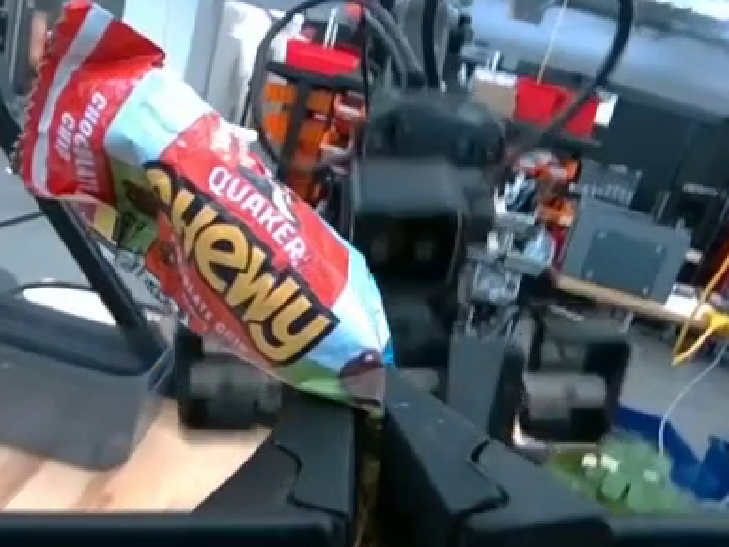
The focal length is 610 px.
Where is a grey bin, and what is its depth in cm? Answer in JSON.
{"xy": [21, 375], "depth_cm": 41.2}
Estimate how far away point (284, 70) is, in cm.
236.4
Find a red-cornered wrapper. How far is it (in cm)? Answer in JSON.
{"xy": [130, 147], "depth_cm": 8.9}
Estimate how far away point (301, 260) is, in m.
0.086
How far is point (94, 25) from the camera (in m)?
0.090
